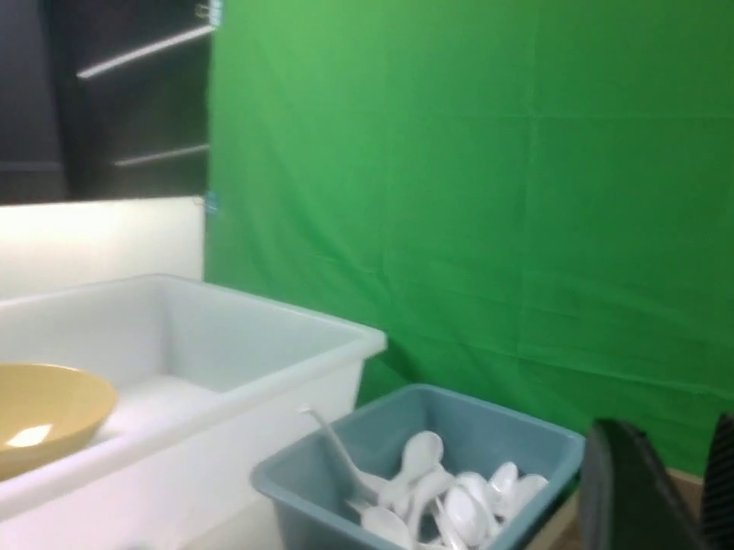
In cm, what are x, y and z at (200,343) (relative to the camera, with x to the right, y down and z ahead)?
(-23.0, 9.5, 98.6)

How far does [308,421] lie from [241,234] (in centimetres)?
34.2

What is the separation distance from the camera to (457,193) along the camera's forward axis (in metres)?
0.777

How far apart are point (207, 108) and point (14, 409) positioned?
0.467 m

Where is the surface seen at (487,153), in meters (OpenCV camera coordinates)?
(0.131, -0.132, 0.748)

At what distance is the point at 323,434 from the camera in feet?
2.248

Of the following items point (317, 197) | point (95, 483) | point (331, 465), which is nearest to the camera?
point (95, 483)

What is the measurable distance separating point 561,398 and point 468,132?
0.307 metres

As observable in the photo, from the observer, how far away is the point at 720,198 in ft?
1.996

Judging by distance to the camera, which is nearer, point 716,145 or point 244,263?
point 716,145

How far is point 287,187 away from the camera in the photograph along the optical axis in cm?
93.4

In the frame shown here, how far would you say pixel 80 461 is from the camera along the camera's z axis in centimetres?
50.7

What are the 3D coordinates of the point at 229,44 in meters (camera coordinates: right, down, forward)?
(-0.184, -0.312, 0.965)

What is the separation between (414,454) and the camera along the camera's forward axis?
2.534ft

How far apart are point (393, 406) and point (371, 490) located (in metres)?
0.113

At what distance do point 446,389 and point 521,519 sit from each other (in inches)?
10.05

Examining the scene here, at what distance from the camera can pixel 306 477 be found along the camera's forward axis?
0.664 metres

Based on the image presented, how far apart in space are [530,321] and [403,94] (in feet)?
0.988

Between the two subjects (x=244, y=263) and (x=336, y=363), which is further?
(x=244, y=263)

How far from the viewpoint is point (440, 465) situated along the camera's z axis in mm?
753

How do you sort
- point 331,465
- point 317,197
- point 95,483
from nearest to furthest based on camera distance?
point 95,483, point 331,465, point 317,197

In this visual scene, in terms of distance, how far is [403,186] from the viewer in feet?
2.693

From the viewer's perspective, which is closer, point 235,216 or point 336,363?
point 336,363
